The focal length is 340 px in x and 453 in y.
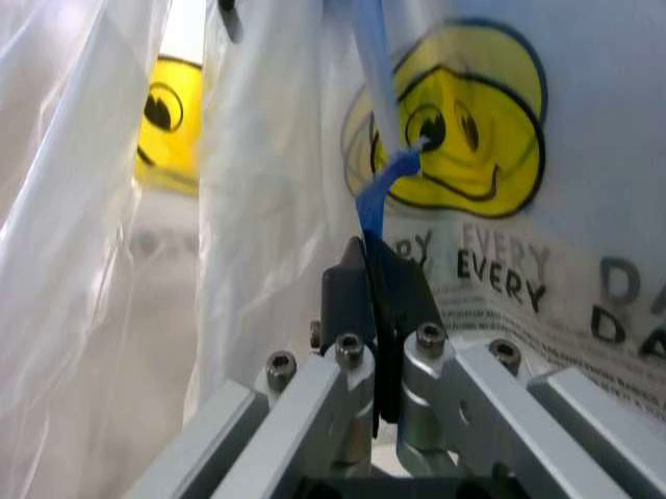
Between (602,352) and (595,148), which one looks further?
(602,352)

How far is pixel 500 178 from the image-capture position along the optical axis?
0.144 metres

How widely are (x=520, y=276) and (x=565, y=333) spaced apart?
2.5cm

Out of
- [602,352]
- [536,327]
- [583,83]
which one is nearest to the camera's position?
[583,83]

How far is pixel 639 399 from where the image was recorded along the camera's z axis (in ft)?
0.396

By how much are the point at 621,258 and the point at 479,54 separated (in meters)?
0.074

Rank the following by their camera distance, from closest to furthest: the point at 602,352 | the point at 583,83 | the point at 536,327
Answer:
the point at 583,83 < the point at 602,352 < the point at 536,327

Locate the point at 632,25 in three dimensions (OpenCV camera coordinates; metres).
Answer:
(0.077, -0.043, 0.085)

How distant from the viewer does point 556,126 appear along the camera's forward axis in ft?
0.369

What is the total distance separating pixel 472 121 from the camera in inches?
5.77

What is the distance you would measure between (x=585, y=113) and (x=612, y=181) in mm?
18

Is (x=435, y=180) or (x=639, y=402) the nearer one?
(x=639, y=402)

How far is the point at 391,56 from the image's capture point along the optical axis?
17.7 cm

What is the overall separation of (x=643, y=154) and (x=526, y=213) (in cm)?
4.6

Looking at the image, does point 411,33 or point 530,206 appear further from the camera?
point 411,33

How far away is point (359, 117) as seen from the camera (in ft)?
0.627

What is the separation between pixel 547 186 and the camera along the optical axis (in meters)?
0.123

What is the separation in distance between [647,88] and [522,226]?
0.060 m

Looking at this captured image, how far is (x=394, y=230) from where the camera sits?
8.33 inches

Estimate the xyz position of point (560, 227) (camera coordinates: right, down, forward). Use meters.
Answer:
(0.087, -0.007, 0.125)

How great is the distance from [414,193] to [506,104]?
2.88 inches

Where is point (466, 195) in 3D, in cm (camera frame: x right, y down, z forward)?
(7.0, -2.2, 17.1)

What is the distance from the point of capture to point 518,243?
148 mm
